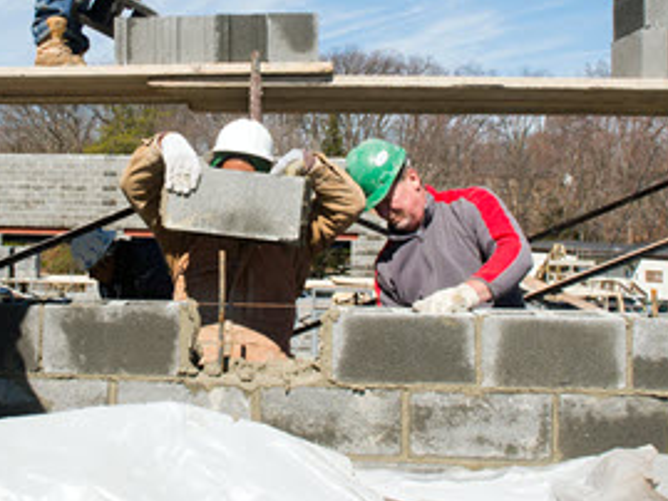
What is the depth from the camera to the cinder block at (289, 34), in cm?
467.2
